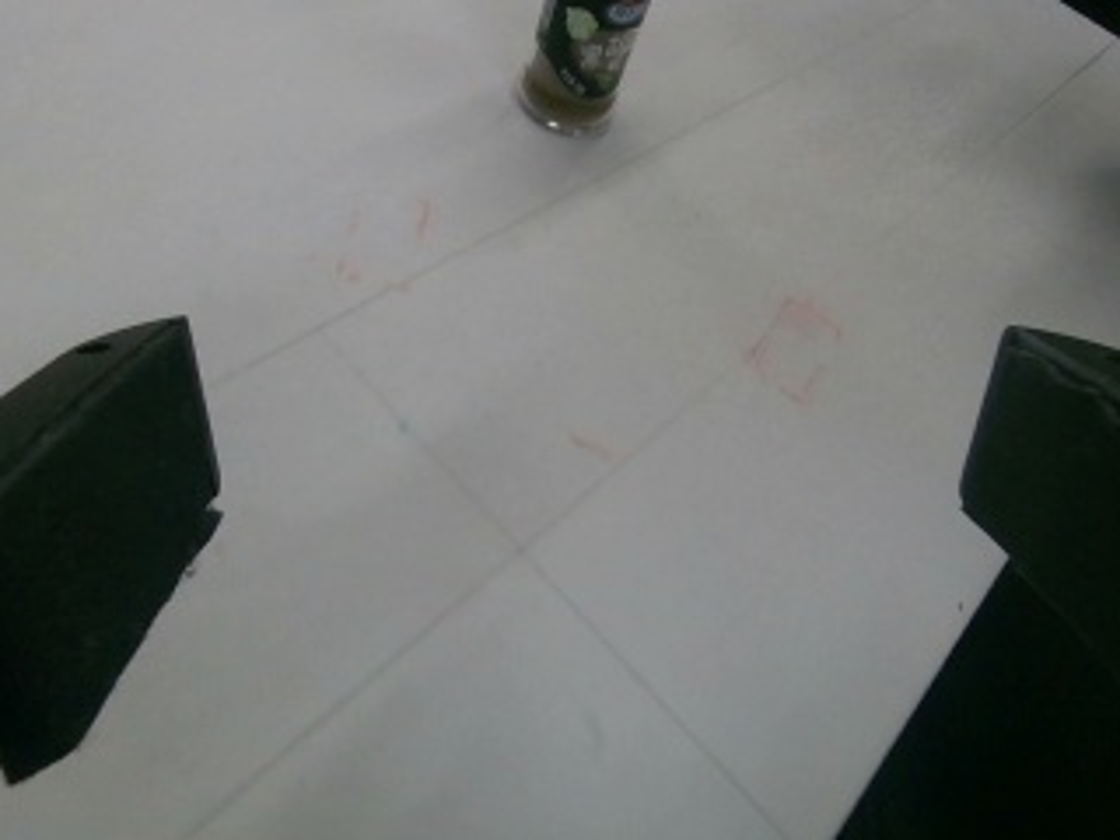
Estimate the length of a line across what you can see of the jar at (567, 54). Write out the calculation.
Actual size ≈ 3.5 cm
Edges: (537, 44), (623, 73)
Apparent size = √((623 - 537)² + (73 - 44)²) = 91 px
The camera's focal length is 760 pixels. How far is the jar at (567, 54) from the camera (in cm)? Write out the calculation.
Depth = focal length × actual size / apparent size = 760 × 3.5 / 91 = 29.2 cm
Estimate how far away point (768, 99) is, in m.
0.361
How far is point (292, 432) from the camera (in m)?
0.212
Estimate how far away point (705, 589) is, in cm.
21.9
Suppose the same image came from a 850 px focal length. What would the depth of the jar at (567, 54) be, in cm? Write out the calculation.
Depth = focal length × actual size / apparent size = 850 × 3.5 / 91 = 32.7 cm
